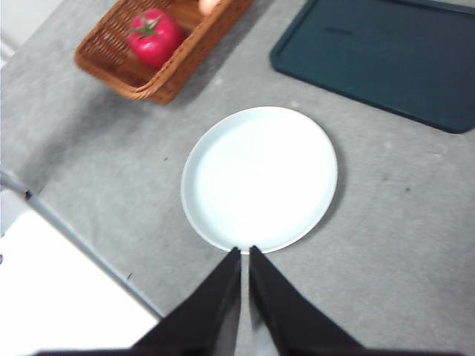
- How far does the arm still need to advance before the fingertips are even with the white plate seen at x=261, y=172, in inches?
- 10.7 inches
- Need the left-right offset of the white plate seen at x=261, y=172 wrt the fingertips. Give it in inches.
- 0.9 inches to the right
